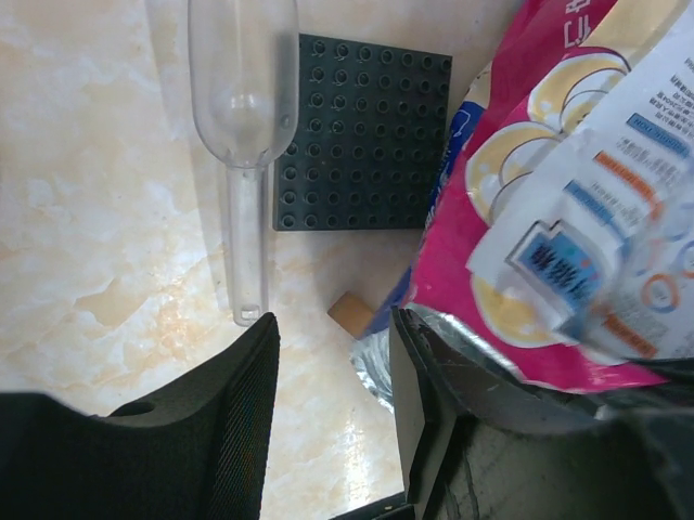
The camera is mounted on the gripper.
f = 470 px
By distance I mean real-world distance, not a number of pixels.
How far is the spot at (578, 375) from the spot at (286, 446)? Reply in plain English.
The spot at (578, 375) and the spot at (286, 446) are 24.8 cm apart.

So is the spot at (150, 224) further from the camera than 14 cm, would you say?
yes

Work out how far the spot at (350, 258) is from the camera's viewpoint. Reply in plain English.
In this image, the depth of the spot at (350, 258) is roughly 36.0 cm.

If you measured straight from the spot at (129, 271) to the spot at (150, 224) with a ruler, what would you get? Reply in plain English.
The actual distance between the spot at (129, 271) and the spot at (150, 224) is close to 3.3 cm.

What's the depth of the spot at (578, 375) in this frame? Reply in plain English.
The spot at (578, 375) has a depth from the camera of 22.1 cm.

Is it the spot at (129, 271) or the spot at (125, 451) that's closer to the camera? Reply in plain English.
Looking at the spot at (129, 271) and the spot at (125, 451), what sits nearer the lens is the spot at (125, 451).

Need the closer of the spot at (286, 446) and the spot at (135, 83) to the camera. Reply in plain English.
Of the spot at (135, 83) and the spot at (286, 446), the one nearer the lens is the spot at (135, 83).

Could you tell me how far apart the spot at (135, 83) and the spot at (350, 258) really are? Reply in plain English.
The distance separating the spot at (135, 83) and the spot at (350, 258) is roughly 18.6 cm.

